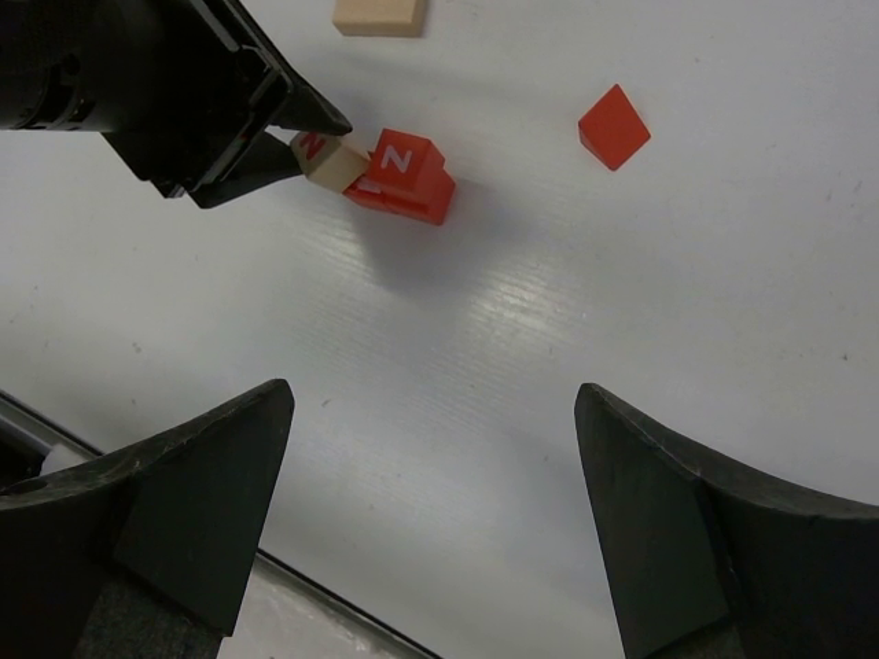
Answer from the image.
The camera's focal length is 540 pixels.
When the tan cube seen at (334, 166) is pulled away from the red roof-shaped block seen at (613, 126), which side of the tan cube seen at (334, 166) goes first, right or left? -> Left.
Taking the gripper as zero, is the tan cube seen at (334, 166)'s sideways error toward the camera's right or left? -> Left.
